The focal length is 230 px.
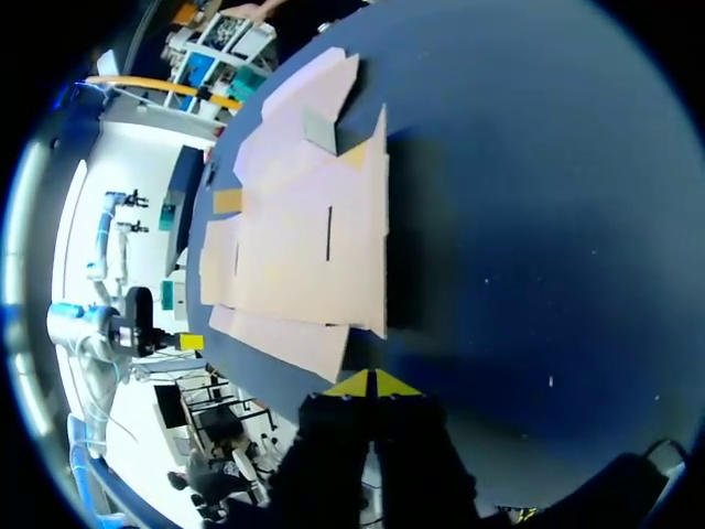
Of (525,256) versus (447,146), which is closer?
(525,256)

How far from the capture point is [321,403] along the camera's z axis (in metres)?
0.065

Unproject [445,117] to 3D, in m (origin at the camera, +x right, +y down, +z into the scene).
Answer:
(0.052, -0.111, 0.119)

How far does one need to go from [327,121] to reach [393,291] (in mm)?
161

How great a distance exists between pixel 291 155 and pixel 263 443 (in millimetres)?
2497

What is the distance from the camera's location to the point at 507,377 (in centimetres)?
9.5

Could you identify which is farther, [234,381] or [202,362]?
[202,362]

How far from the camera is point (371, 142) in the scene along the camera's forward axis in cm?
15.2

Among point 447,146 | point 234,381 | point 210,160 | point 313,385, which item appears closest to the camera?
point 447,146

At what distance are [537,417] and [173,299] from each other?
2.990 meters

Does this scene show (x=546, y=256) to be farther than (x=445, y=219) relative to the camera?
No

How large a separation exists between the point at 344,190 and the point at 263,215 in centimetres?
12.9

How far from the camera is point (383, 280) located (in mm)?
105

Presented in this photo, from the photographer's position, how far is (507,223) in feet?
0.328

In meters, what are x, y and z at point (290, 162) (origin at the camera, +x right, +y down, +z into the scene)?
(-0.086, -0.132, 0.219)

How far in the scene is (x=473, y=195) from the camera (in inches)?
4.38

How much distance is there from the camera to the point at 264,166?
10.05 inches

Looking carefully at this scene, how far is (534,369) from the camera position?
8.7cm

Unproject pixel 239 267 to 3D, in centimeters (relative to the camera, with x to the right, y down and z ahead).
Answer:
(-17.4, -2.1, 27.7)

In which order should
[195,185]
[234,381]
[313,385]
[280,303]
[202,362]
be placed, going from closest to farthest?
[313,385], [280,303], [234,381], [195,185], [202,362]

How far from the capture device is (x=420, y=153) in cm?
13.1

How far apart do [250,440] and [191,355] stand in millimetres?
1425

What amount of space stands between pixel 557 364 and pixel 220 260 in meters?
0.399
